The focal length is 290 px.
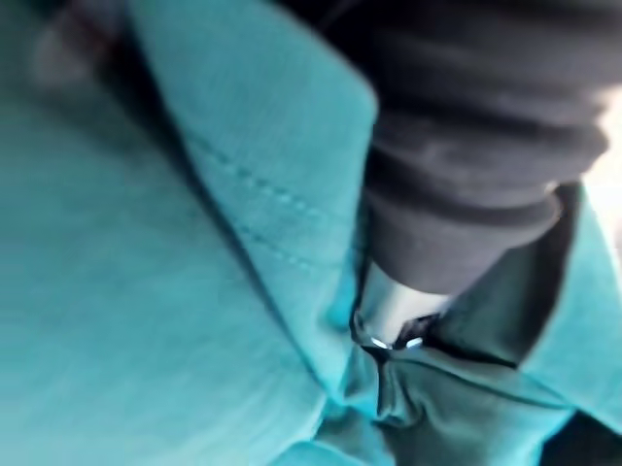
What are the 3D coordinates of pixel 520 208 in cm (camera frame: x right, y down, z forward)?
(4.7, -0.8, 6.9)

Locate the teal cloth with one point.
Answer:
[145,291]

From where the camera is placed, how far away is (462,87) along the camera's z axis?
0.06 meters

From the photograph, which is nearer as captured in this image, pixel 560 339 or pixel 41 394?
pixel 41 394

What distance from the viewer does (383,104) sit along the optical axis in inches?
2.54

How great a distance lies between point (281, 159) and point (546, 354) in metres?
0.09

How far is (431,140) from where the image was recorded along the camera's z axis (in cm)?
6.2

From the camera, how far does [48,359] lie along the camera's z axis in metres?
0.08

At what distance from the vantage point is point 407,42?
2.14 inches

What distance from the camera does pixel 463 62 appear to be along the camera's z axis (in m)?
0.07

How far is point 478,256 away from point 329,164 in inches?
1.83

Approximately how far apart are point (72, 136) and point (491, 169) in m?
0.08

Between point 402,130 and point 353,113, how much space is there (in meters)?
0.02

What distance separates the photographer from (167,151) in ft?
0.21

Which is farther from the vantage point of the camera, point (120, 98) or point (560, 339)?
point (560, 339)

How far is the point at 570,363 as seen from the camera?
0.275ft

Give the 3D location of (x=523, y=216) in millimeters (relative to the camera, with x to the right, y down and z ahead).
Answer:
(48, -6, 69)
